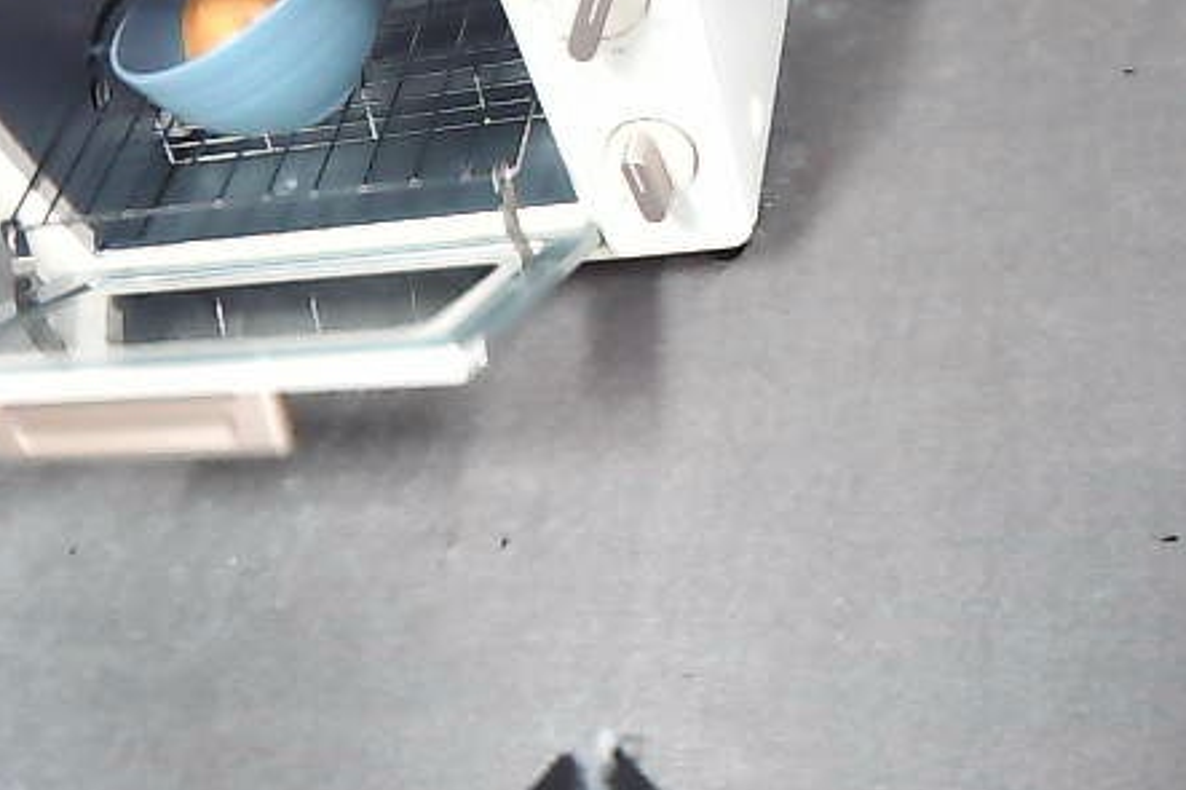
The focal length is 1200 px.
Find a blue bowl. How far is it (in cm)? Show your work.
Position in the image: (287, 70)
Edges: (115, 70), (377, 16)
Size in the image = √((377 - 115)² + (70 - 16)²) = 268 px
True size ≈ 10.7 cm
Distance = focal length · true size / size in the image = 1200 · 10.7 / 268 = 47.9 cm
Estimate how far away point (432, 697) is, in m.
0.464
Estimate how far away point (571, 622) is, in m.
0.465
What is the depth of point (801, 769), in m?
0.408
